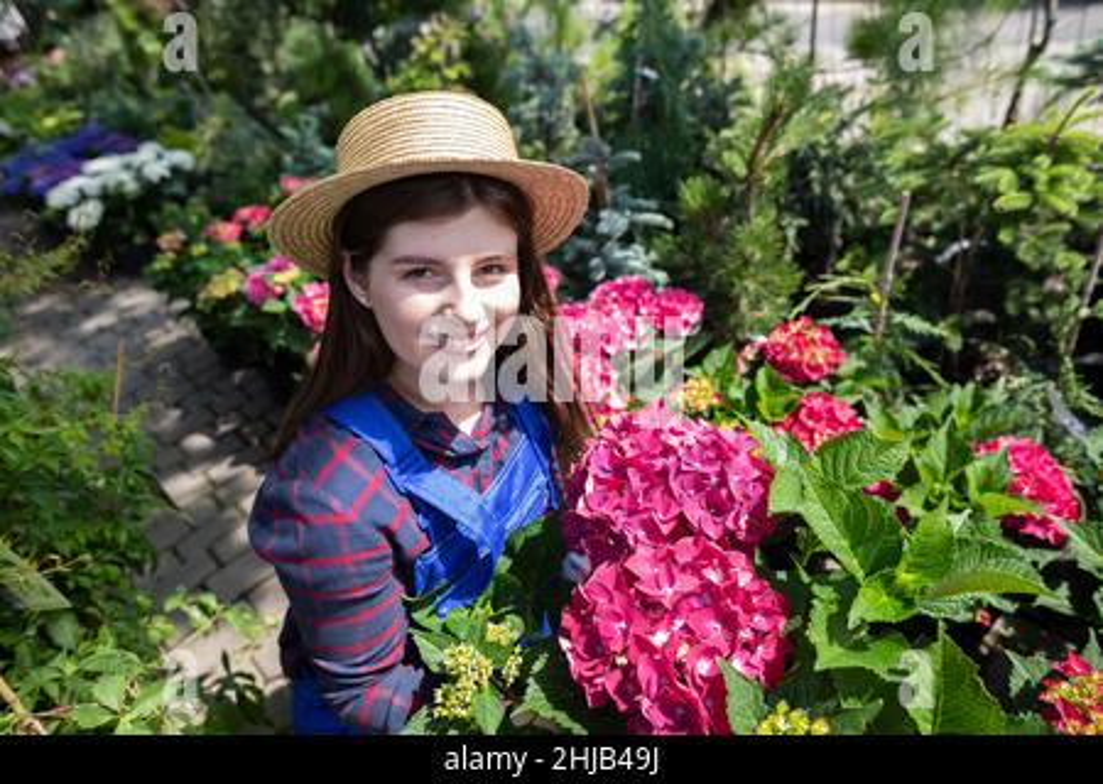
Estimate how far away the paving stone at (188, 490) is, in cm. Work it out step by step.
Opposite edges: (167, 496), (208, 479)
Physical span ≈ 20.3 cm
Span in the image = √((208 - 167)² + (496 - 479)²) = 44 px
Focal length ≈ 740 px
Distance = focal length × physical span / span in the image = 740 × 20.3 / 44 = 341.4 cm
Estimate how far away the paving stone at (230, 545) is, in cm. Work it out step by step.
Opposite edges: (212, 553), (247, 536)
Physical span ≈ 16.6 cm
Span in the image = √((247 - 212)² + (553 - 536)²) = 39 px
Distance = focal length × physical span / span in the image = 740 × 16.6 / 39 = 315.0 cm
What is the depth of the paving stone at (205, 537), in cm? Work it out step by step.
Opposite edges: (182, 538), (243, 538)
Physical span ≈ 26.1 cm
Span in the image = 243 - 182 = 61 px
Distance = focal length × physical span / span in the image = 740 × 26.1 / 61 = 316.6 cm
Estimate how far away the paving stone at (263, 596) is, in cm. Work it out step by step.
Opposite edges: (254, 586), (282, 616)
Physical span ≈ 15.9 cm
Span in the image = √((282 - 254)² + (616 - 586)²) = 41 px
Distance = focal length × physical span / span in the image = 740 × 15.9 / 41 = 287.0 cm
